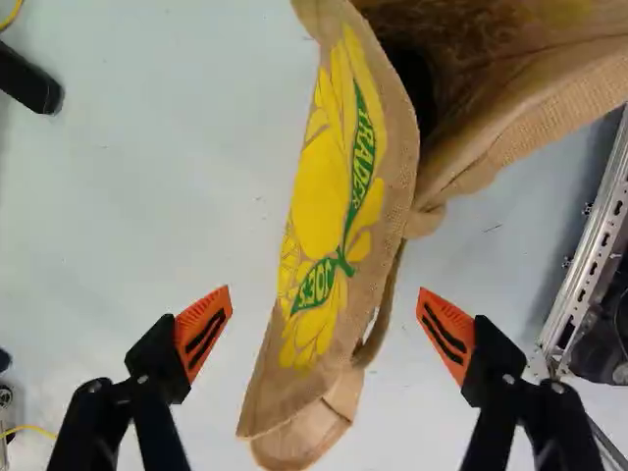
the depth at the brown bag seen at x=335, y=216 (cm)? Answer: 27.6 centimeters
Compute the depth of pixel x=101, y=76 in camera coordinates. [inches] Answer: 15.5 inches
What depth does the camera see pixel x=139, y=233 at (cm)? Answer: 49.6 centimeters
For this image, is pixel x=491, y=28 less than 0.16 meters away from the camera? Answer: No
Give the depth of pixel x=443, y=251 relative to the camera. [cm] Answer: 46.0 centimeters
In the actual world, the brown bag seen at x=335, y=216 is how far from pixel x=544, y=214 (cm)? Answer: 41.6 centimeters
